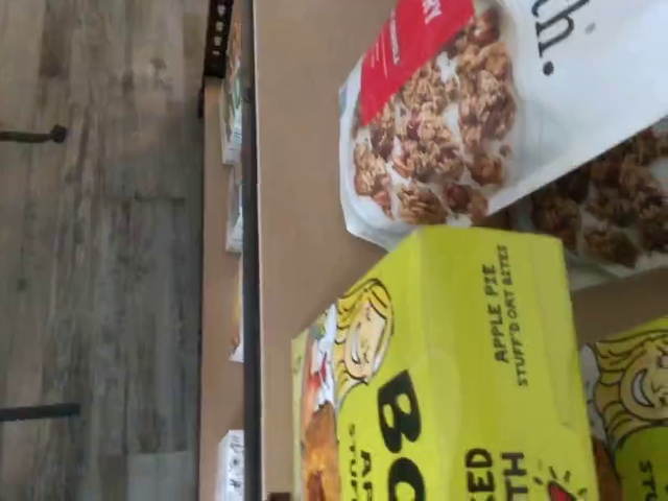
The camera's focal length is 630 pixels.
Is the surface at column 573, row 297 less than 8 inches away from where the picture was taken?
No
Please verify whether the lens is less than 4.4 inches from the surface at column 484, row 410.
No
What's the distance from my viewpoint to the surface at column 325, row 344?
I'd say 10.0 inches.
